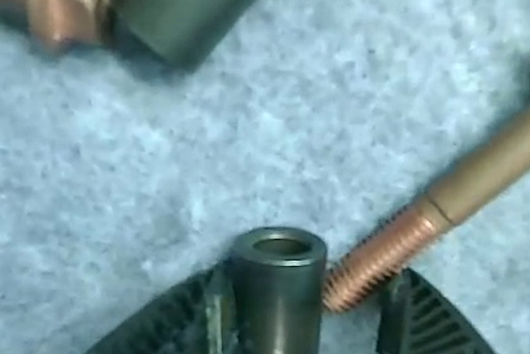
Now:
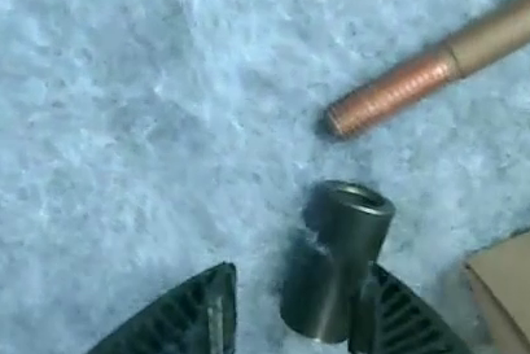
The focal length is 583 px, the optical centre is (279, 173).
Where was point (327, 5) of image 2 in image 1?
[341, 185]
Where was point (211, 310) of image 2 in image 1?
on the gripper
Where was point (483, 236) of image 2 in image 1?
out of view
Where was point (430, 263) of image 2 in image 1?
out of view
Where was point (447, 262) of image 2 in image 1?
out of view
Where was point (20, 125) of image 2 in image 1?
[33, 346]
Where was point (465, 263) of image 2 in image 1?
out of view
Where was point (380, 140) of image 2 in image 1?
hidden
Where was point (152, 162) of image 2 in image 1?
out of view
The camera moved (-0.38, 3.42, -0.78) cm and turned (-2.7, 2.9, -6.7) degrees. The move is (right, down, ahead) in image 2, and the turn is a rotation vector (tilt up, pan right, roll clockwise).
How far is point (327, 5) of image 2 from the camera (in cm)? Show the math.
Same point in image 1: (341, 185)
Lens distortion: small
With the camera's turn undone = (341, 185) rotated by (2.7, -2.9, 6.7) degrees = (311, 163)
Disparity in y = 163 - 5 = 158 px
Pixels from centre = 163 - 173 = -10 px
Depth = (focal length × move down - pixels from centre × move ahead) / disparity = (583 × 3.42 - (-10) × (-0.78)) / 158 = (1993.86 - 7.8) / 158 = 1986.06 / 158 = 12.6 cm
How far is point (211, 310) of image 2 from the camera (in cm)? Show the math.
Same point in image 1: it moves with the camera, so can't triangulate
Depth ≈ 11.1 cm
